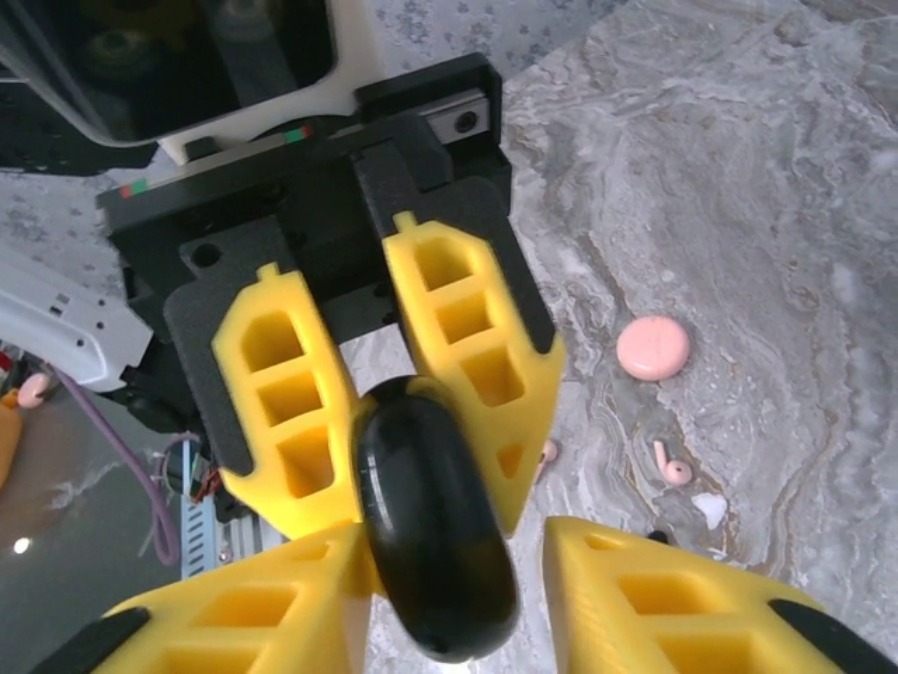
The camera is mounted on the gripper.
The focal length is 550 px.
In image terms, the vertical direction the pale pink earbud at (x=675, y=471) must move to reach the round pink disc at (x=653, y=344) is up.
To sit at the horizontal centre of the frame, the pale pink earbud at (x=675, y=471) should move left.
The direction the round pink disc at (x=653, y=344) must move sideways to be horizontally centred in the image is left.
